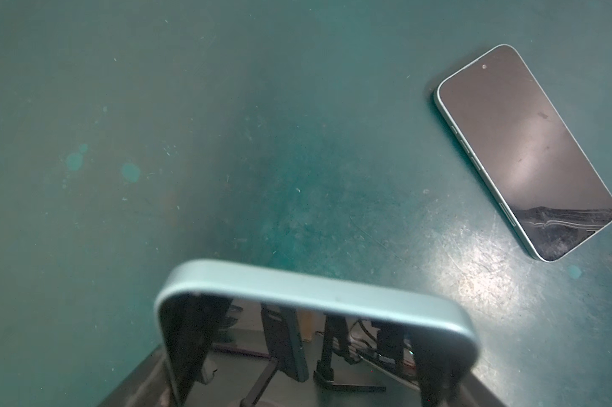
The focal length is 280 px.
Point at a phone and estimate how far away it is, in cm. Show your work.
Position in the image: (500, 114)
Endpoints: (484, 180), (566, 126)
Size in the image = sqrt((566 - 484)^2 + (180 - 126)^2) = 98 px
Physical size ≈ 7.7 cm
Distance from the camera = focal length * physical size / size in the image = 280 * 7.7 / 98 = 22.0 cm
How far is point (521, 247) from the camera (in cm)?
21.2
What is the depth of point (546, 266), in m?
0.210
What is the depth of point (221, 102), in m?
0.225
